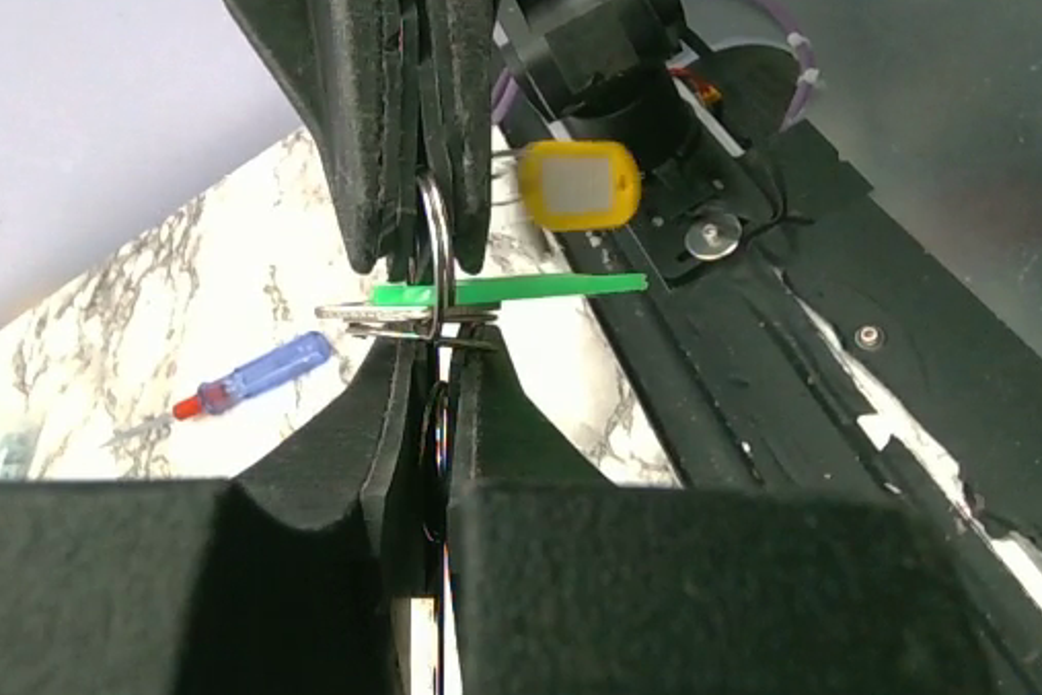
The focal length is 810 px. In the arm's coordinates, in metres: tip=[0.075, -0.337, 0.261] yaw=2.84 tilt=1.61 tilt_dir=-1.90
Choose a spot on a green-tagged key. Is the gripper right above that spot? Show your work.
Green-tagged key: pixel (387, 299)
Where the gripper would land: (784, 667)
Gap right in the image ≈ 0.012 m (as if seen from straight overhead; perspective puts the point's pixel left of the landing spot)
Gap up in the image ≈ -0.018 m (as if seen from straight overhead; perspective puts the point's pixel above the landing spot)
Image right, in the arm's axes = (cos(yaw), sin(yaw)) = (cos(2.84), sin(2.84)) = (-0.955, 0.297)
Image up, in the arm's axes = (-sin(yaw), cos(yaw)) = (-0.297, -0.955)
Move = gap right · image right + gap up · image up = 0.012 · (-0.955, 0.297) + (-0.018) · (-0.297, -0.955) = (-0.006, 0.021) m
New position = tip + move = (0.075, -0.337) + (-0.006, 0.021) = (0.069, -0.316) m
Distance to move = √((-0.006)² + 0.021²) = 0.022 m
Lined up (within 0.02 m)? 0.022 ≥ 0.02, so no
